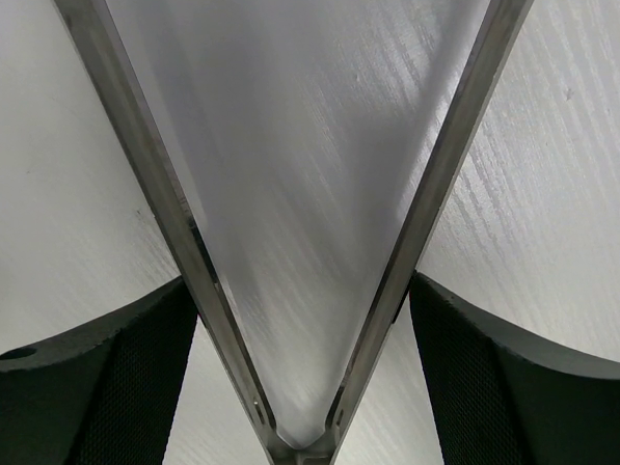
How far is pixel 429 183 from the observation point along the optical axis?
136 mm

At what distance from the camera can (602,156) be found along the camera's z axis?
13.2 centimetres

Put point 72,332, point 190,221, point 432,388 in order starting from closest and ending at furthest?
point 72,332, point 432,388, point 190,221

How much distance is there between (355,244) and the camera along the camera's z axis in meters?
0.146

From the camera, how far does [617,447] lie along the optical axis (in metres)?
0.054

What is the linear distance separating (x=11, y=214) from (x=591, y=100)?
0.646 ft

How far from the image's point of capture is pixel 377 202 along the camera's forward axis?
13.9cm

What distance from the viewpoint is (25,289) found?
0.510 feet

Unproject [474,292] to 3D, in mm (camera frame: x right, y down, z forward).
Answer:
(62, 23, 154)

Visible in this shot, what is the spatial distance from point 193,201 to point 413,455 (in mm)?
155

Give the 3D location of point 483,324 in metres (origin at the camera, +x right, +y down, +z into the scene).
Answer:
(0.041, 0.022, 0.095)

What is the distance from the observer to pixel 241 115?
0.128 m

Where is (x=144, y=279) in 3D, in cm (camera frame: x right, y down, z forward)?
(-6.2, 1.8, 15.3)

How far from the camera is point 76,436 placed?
0.234 ft

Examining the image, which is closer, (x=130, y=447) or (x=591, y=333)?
(x=130, y=447)

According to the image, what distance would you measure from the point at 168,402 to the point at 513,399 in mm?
92

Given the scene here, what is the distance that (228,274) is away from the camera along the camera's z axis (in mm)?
151

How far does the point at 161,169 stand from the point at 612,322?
0.180 meters

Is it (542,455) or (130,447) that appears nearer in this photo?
(542,455)

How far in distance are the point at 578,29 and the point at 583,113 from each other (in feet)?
0.082

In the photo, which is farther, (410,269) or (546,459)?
(410,269)

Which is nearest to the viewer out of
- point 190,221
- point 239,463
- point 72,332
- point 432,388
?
point 72,332

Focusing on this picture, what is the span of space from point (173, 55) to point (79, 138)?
0.042 meters
